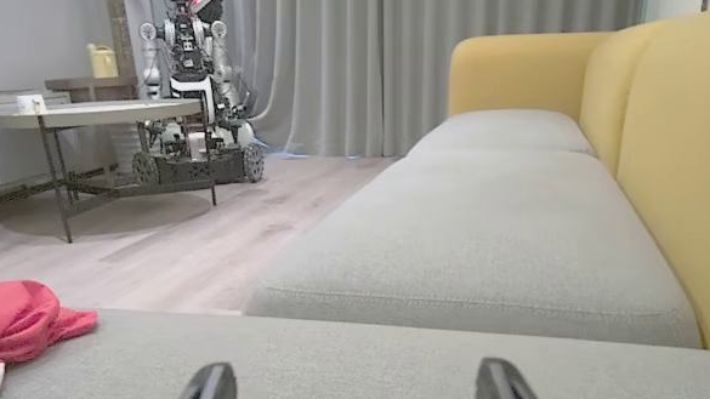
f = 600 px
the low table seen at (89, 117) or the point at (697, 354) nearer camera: The point at (697, 354).
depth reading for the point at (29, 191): 2.88 m.
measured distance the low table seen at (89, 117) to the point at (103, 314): 1.74 m.
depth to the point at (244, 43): 3.86 m.
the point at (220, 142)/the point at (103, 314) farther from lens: The point at (220, 142).
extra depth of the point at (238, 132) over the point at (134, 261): 1.19 m.
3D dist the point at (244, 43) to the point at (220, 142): 1.06 m.
